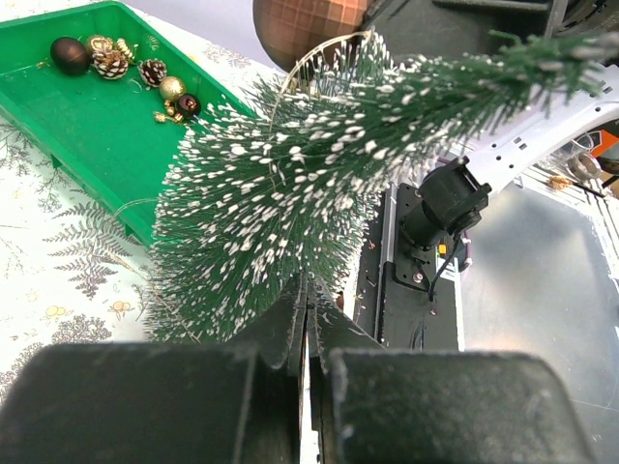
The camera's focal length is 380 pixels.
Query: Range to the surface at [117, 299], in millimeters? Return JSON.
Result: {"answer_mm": 404}
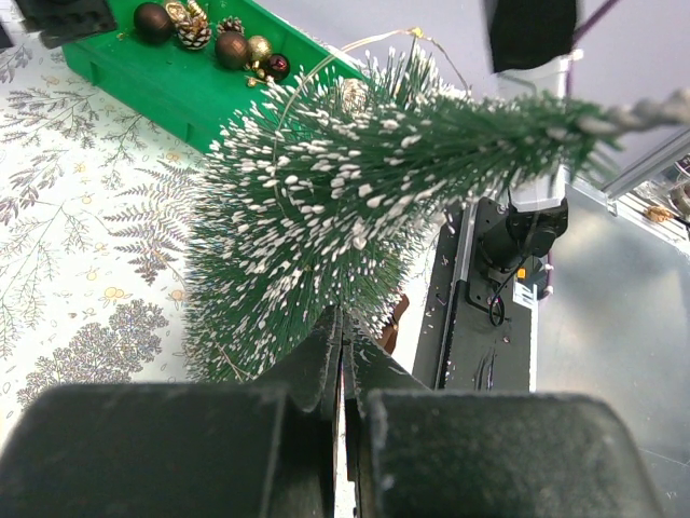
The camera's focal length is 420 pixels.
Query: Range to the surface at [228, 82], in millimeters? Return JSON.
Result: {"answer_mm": 582}
